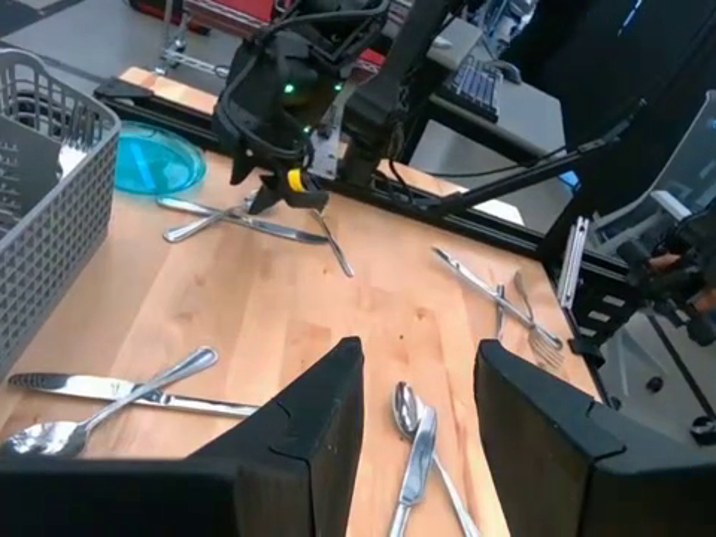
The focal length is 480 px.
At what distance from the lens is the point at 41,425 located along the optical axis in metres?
0.344

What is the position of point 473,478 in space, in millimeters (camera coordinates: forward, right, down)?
(459, 112, 203)

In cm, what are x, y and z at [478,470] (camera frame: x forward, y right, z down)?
(46.7, 11.9, 19.9)

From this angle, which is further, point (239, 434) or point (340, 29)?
point (340, 29)

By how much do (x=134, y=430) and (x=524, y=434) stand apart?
1.243 ft

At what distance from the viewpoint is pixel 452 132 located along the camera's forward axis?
1.260 metres

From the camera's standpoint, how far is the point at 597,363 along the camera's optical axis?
0.682 meters

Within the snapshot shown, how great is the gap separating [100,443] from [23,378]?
7.9cm

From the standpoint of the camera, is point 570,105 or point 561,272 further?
point 570,105

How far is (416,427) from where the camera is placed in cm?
47.1

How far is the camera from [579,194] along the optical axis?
2.462 ft

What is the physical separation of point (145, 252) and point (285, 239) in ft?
0.554

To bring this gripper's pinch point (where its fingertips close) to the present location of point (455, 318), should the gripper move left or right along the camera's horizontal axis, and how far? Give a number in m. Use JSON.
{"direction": "right", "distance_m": 0.113}

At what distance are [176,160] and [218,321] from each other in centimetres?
27.2

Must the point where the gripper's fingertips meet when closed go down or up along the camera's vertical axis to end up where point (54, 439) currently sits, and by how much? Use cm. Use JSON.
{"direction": "down", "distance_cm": 9.8}

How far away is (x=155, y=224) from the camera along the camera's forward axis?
0.560 meters

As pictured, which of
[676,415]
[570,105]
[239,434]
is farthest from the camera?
[570,105]

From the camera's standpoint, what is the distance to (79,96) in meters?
0.436

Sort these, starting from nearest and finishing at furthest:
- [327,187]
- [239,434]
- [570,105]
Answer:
[239,434]
[327,187]
[570,105]

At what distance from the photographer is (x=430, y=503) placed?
424 millimetres

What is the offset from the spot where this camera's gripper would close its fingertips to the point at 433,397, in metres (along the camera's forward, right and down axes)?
(0.408, 0.066, 0.119)

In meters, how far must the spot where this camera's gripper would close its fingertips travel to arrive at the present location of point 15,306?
0.360

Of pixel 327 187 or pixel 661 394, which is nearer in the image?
pixel 327 187

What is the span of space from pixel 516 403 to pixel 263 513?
5.3 cm

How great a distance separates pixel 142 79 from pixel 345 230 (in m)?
0.423

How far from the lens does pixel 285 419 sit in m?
0.066

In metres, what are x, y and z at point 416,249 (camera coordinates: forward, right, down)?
(0.715, 0.088, -0.028)
